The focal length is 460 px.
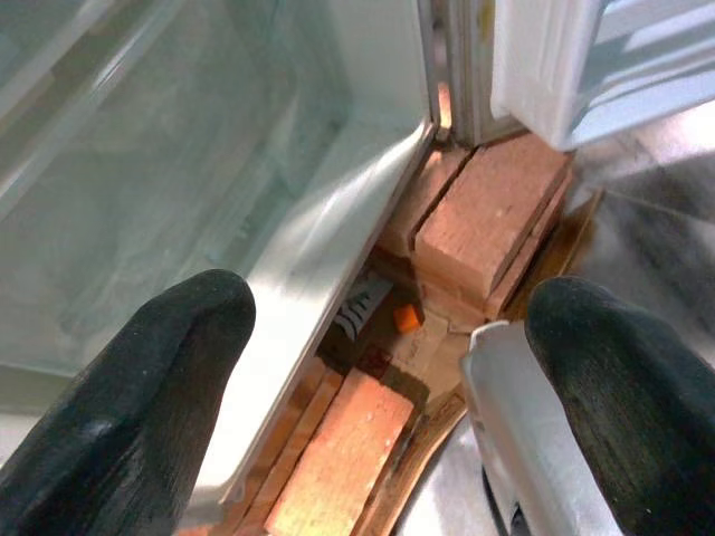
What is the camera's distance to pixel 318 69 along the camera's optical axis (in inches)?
17.10

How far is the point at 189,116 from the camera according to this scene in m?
0.334

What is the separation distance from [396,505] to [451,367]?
0.629 ft

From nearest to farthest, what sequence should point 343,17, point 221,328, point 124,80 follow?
point 221,328 < point 124,80 < point 343,17

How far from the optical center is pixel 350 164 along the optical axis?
1.570ft

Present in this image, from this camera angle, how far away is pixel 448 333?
2.091ft

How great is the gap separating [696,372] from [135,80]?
1.032ft

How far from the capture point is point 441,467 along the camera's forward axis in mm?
578

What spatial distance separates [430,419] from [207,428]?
0.519m

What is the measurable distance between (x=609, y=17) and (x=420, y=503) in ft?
1.770

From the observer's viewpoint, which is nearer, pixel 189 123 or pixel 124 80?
pixel 124 80

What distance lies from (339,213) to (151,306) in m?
0.388

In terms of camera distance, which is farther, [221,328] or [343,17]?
[343,17]

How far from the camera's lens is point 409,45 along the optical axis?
1.277 ft

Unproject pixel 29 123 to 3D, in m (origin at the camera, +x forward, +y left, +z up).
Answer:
(0.237, 0.174, 0.078)

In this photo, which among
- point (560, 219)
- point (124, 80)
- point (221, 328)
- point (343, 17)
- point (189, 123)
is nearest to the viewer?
point (221, 328)

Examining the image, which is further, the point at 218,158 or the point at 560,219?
the point at 560,219

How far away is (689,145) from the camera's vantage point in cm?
68.1

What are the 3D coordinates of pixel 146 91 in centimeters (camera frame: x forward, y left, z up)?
(29.1, 13.7, 11.6)

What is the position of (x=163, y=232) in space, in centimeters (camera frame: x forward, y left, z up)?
(35.7, 15.5, 3.0)

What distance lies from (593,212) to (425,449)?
429mm

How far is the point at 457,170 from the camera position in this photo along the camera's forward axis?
50.8 cm

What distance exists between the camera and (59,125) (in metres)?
0.250
